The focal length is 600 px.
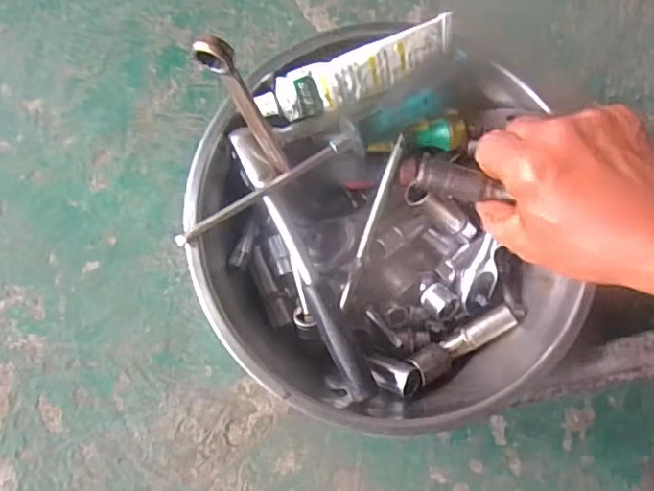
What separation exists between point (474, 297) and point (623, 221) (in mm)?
146

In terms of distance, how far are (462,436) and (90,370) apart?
27.9 centimetres

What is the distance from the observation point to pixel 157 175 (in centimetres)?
46.2

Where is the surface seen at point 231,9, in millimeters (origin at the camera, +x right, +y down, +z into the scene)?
(-78, -194, 491)

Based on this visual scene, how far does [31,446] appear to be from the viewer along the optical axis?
424 mm

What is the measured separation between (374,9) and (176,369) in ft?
1.081

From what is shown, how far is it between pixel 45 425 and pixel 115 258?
12.8 cm

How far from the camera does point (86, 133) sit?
0.465 metres

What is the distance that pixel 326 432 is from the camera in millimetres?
441

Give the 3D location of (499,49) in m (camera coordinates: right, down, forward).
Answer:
(0.143, -0.163, 0.497)

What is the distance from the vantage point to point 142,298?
446mm

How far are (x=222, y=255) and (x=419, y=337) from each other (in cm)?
15.3

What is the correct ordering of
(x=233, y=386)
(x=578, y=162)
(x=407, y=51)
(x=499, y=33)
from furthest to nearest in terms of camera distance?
(x=499, y=33) → (x=233, y=386) → (x=407, y=51) → (x=578, y=162)

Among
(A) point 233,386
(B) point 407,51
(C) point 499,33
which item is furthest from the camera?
(C) point 499,33

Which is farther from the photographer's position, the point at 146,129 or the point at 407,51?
the point at 146,129

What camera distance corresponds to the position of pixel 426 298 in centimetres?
42.6

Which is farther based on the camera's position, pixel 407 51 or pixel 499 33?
pixel 499 33

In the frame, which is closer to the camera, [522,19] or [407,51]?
[407,51]

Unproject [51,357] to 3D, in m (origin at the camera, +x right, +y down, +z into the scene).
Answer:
(-0.201, 0.081, 0.435)

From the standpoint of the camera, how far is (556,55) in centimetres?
50.2

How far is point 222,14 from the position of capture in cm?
48.9

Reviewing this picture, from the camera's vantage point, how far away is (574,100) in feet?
1.634

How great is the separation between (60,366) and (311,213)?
0.213 metres
